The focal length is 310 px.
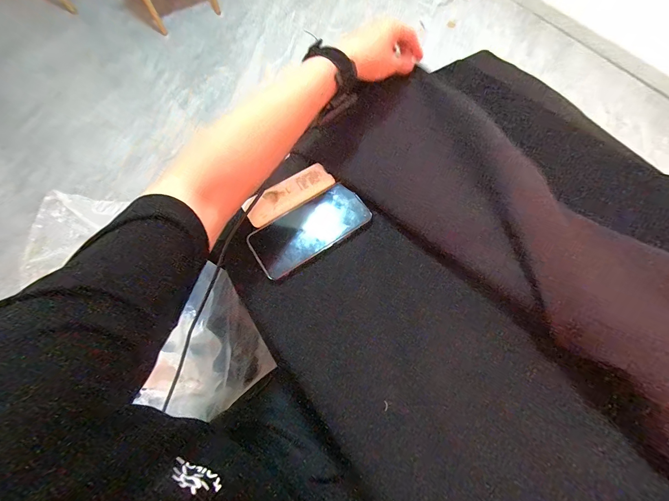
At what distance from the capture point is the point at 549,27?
1.725 m

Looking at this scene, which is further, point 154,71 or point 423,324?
point 154,71

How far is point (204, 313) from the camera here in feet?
1.876

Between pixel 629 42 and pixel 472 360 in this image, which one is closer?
pixel 472 360

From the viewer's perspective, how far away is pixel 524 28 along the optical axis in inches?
66.64

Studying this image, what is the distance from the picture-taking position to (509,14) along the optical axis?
161.9cm

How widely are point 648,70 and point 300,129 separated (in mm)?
2125

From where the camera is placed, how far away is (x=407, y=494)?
392 mm

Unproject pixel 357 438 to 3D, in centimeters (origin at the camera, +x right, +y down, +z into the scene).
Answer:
(3.1, 25.0, 41.8)

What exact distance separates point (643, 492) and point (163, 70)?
2.160m

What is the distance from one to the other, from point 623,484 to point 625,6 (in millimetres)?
2475

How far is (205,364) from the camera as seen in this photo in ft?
1.943

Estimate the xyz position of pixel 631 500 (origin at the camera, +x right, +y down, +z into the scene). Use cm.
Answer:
(29.9, 25.1, 32.0)

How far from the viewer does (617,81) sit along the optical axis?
1.583 metres

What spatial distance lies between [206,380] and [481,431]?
46.5 cm

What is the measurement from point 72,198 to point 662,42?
9.092ft

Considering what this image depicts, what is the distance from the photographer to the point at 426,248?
1.416 ft

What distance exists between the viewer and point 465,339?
0.430 metres

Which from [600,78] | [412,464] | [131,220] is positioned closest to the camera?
[131,220]

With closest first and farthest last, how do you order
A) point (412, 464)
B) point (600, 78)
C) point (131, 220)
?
point (131, 220)
point (412, 464)
point (600, 78)

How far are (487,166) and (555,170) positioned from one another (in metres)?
0.135

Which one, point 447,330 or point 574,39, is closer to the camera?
point 447,330

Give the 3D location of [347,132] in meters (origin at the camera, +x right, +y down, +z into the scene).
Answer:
(0.019, -0.166, 0.430)
